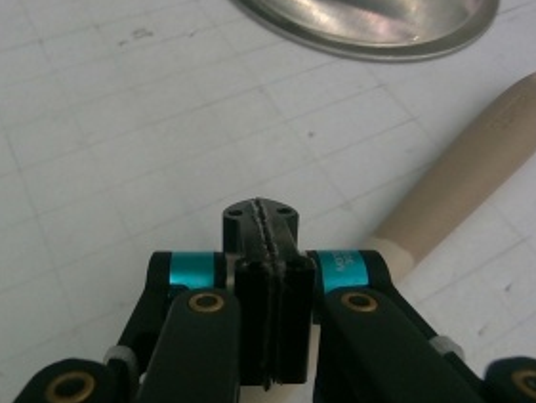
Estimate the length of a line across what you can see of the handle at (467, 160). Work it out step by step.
True span ~ 2.1 cm
Endpoints: (452, 145), (496, 188)
Apparent span = sqrt((496 - 452)**2 + (188 - 145)**2) = 62 px
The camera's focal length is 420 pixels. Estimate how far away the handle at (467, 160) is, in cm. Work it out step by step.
Distance = focal length * true span / apparent span = 420 * 2.1 / 62 = 14.2 cm
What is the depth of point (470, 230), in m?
0.14
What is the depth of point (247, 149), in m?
0.15
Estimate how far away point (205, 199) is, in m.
0.14
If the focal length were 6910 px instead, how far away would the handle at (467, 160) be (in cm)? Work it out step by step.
Distance = focal length * true span / apparent span = 6910 * 2.1 / 62 = 234.0 cm
